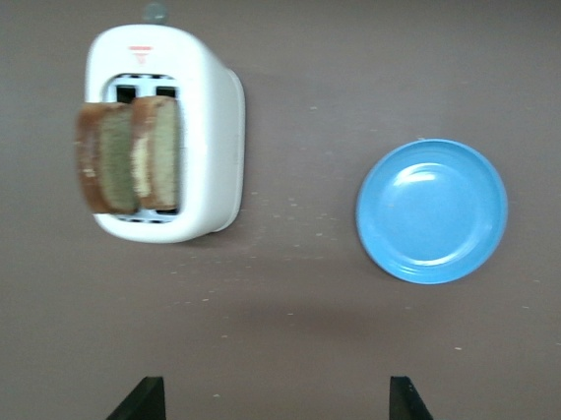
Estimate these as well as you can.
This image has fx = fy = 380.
**Suppose the gripper extends 3 inches forward. Do the fingertips end up beyond the point level with the slice? Answer yes or no.**
No.

**The slice remains still. In the picture, must the blue plate @ <431, 210> travel down or up to get to it?**
Up.

**in this photo, which way does the blue plate @ <431, 210> have to slide to end up at the slice: right or left?**
Left.

**With the blue plate @ <431, 210> as the destination, does the slice travel closer to the camera or farther from the camera?**
Farther.

